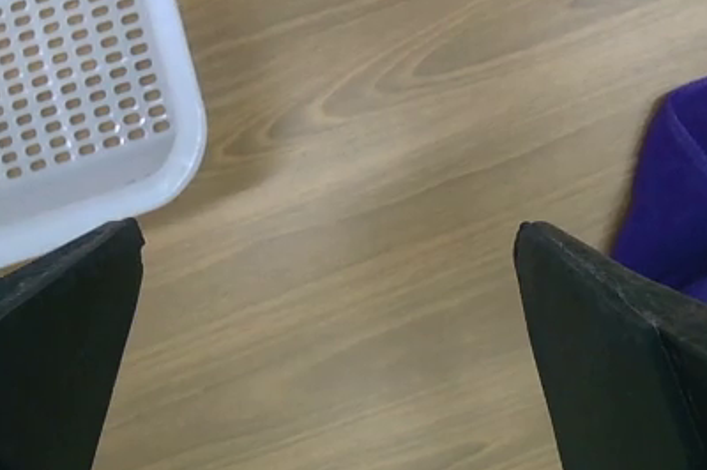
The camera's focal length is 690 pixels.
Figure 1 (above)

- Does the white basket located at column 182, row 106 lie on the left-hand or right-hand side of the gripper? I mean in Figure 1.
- Left.
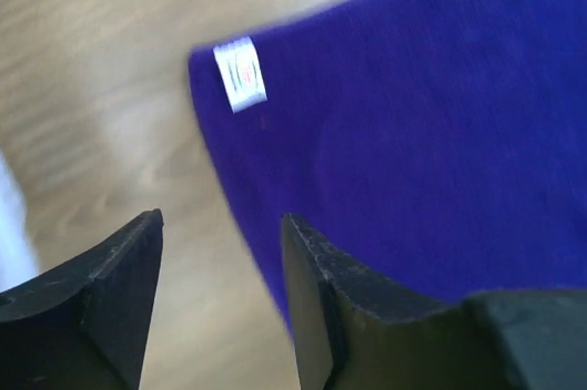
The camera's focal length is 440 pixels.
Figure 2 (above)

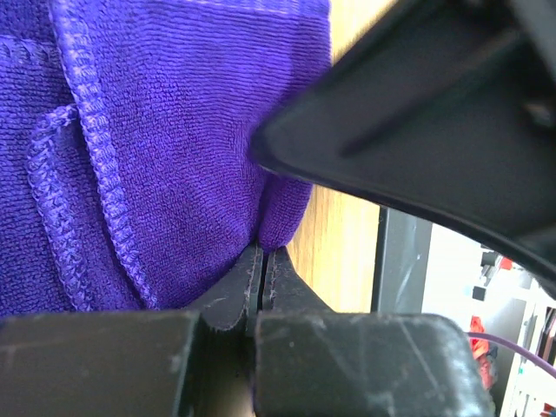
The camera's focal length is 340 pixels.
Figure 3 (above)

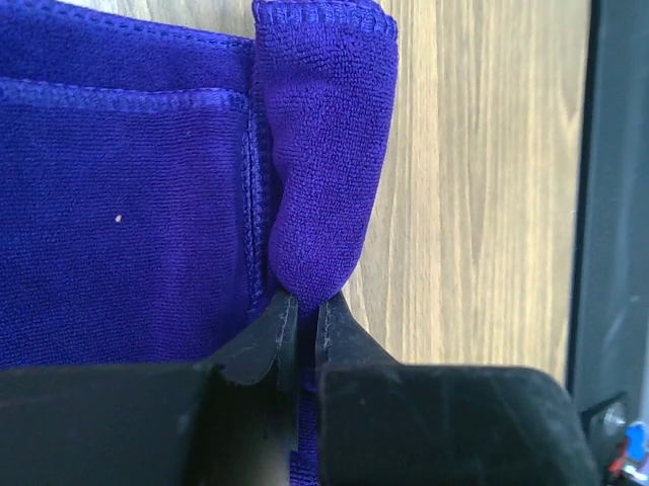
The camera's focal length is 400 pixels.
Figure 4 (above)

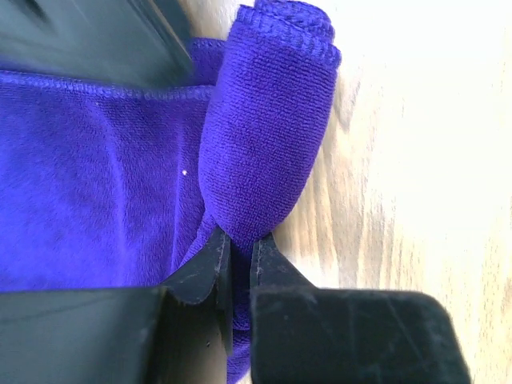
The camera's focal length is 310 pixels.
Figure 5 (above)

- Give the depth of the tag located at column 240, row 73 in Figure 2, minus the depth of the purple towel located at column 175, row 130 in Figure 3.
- 17.0 cm.
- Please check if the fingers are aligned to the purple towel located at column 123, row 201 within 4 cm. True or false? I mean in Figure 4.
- False.
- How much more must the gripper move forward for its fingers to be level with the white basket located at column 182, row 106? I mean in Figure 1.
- ~12.7 cm.
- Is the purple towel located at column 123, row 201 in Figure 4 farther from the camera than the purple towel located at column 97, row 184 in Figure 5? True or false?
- False.
